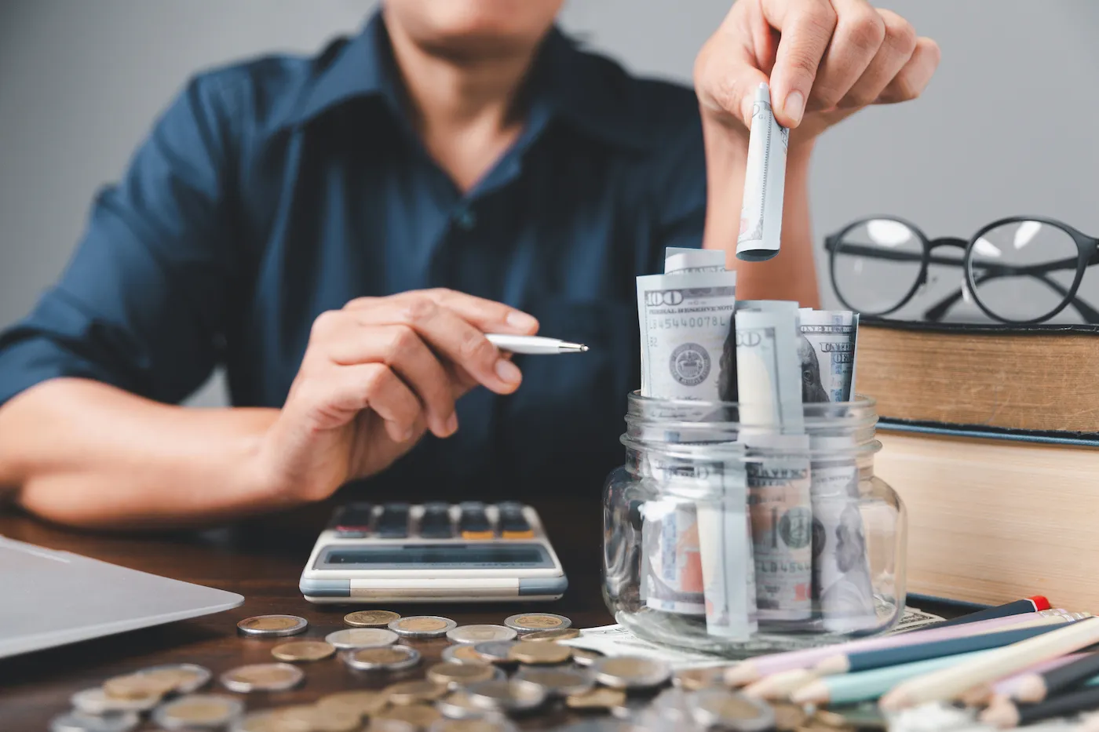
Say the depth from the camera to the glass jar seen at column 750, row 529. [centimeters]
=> 41.6 cm
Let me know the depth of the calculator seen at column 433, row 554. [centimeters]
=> 53.8 cm
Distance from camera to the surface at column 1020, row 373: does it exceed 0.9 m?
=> no
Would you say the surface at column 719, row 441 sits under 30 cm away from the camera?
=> no
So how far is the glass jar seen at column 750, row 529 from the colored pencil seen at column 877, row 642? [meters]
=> 0.053 m
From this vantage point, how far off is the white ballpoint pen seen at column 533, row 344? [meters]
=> 0.562 m
